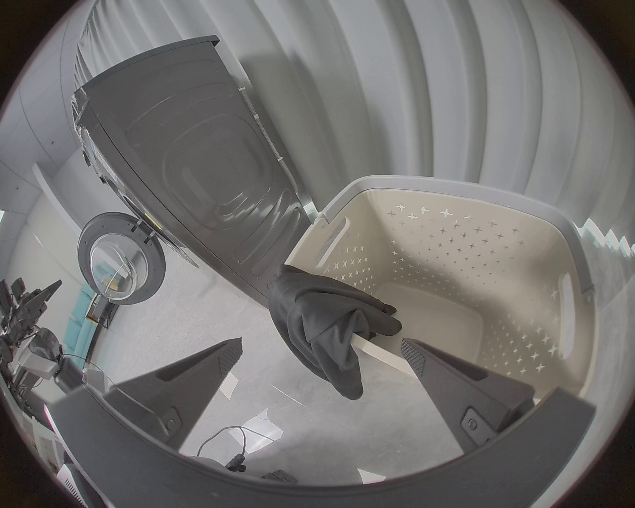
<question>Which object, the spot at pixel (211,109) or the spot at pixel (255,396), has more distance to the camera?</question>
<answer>The spot at pixel (255,396).</answer>
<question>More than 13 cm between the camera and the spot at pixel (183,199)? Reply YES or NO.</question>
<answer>YES.</answer>
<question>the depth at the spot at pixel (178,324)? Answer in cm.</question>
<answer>79.2 cm.</answer>
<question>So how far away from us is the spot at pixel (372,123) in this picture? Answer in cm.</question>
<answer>50.4 cm.</answer>
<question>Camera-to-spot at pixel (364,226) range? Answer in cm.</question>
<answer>34.7 cm.</answer>
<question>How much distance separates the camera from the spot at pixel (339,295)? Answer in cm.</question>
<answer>20.7 cm.</answer>
